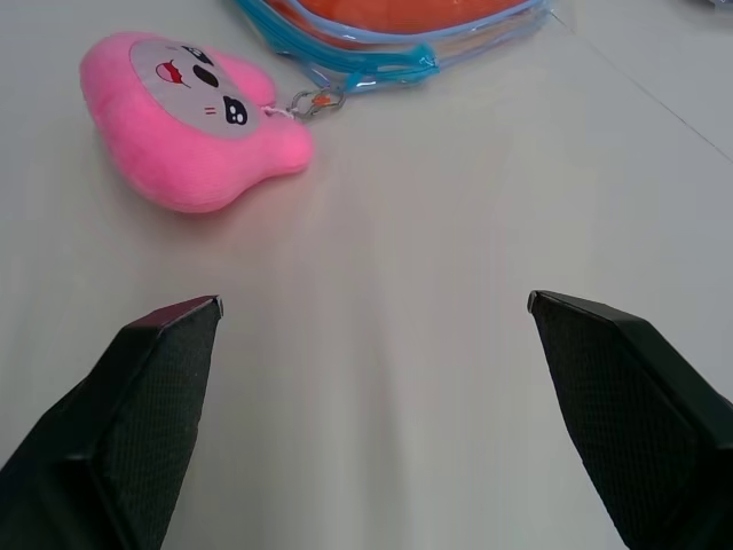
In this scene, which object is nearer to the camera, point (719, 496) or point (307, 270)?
point (719, 496)

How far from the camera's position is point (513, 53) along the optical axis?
0.301m

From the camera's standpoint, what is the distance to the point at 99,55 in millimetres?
182

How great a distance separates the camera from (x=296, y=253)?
0.224m

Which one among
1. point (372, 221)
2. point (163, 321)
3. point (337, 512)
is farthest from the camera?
point (372, 221)

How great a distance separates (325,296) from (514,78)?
0.643 feet

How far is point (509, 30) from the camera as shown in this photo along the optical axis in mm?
311

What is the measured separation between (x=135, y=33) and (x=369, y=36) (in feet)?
0.402

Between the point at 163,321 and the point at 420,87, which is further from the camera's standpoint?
the point at 420,87

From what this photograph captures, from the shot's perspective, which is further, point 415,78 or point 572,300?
point 415,78

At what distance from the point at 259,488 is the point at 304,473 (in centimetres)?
1.8

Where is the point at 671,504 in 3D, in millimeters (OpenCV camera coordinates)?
(42, 31, 60)

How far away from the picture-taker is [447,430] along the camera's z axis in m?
0.188

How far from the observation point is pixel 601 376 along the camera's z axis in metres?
0.075

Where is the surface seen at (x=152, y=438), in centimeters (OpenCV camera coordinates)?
(-3.1, 2.4, 6.6)

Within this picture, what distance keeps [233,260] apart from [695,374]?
0.634ft

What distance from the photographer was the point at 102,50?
18.3 cm

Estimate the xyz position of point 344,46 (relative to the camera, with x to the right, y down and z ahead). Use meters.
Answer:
(-0.008, -0.129, 0.254)

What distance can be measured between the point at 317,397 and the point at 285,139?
122mm

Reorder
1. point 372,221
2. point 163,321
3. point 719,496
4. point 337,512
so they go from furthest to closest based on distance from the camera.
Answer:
point 372,221 > point 337,512 > point 163,321 > point 719,496

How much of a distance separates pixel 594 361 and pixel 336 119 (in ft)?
0.733

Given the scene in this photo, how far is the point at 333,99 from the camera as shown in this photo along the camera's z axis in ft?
0.883

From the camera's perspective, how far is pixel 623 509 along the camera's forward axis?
69mm
